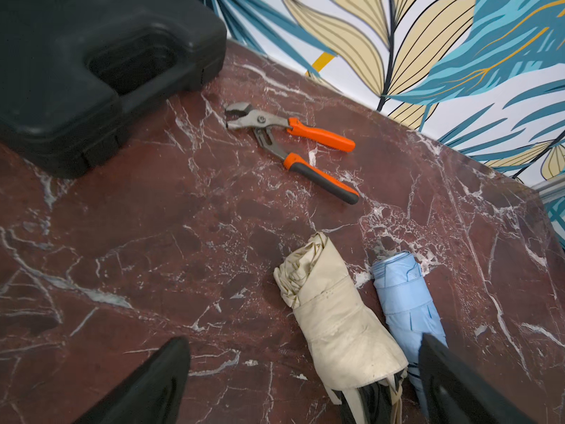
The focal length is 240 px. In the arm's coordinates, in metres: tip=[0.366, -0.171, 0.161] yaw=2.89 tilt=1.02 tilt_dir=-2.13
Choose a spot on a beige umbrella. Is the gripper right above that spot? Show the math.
Beige umbrella: pixel (359, 358)
Where the gripper would land: (229, 344)
Gap right in the image ≈ 0.095 m
Gap up in the image ≈ -0.010 m
Image right, in the arm's axes = (cos(yaw), sin(yaw)) = (cos(2.89), sin(2.89)) = (-0.969, 0.249)
Image up, in the arm's axes = (-sin(yaw), cos(yaw)) = (-0.249, -0.969)
Move = gap right × image right + gap up × image up = 0.095 × (-0.969, 0.249) + (-0.010) × (-0.249, -0.969) = (-0.090, 0.033) m
Goal = tip + move = (0.366, -0.171) + (-0.090, 0.033) = (0.276, -0.138) m
Distance to move = √((-0.090)² + 0.033²) = 0.096 m
Lined up (within 0.02 m)? 0.096 ≥ 0.02, so no
